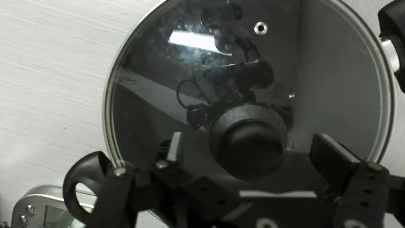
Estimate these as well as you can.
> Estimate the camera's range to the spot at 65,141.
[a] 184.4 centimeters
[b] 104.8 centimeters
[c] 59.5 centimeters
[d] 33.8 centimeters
[d] 33.8 centimeters
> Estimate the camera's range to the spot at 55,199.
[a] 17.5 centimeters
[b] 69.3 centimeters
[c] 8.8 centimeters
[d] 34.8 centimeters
[d] 34.8 centimeters
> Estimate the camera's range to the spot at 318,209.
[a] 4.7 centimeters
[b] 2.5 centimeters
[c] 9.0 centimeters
[c] 9.0 centimeters
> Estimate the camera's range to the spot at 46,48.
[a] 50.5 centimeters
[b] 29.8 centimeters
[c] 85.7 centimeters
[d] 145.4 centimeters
[b] 29.8 centimeters
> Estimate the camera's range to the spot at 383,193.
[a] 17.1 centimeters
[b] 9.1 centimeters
[b] 9.1 centimeters
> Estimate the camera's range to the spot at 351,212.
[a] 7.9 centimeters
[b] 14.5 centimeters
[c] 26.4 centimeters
[a] 7.9 centimeters
